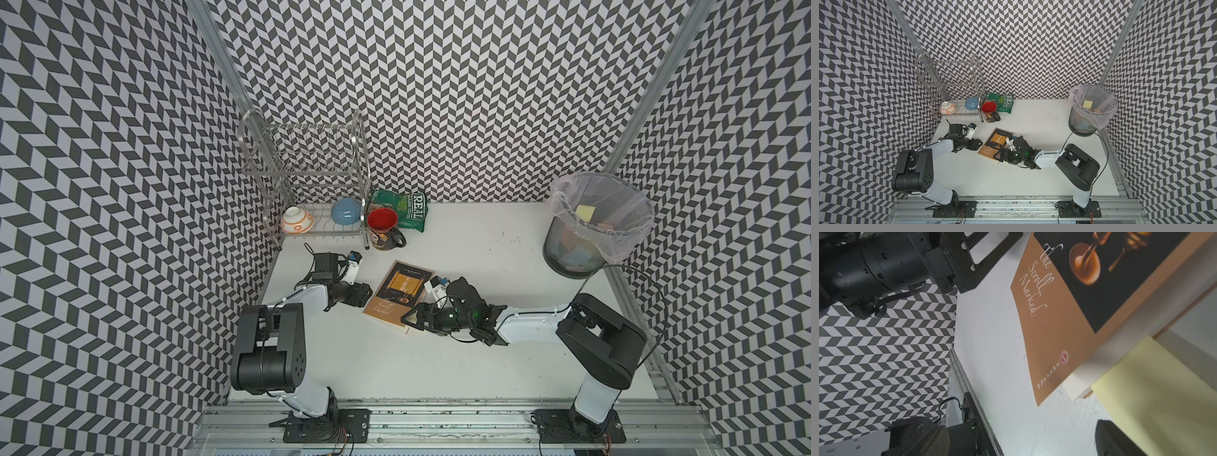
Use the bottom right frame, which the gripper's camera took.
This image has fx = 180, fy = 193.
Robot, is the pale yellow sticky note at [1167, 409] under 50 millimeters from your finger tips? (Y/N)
N
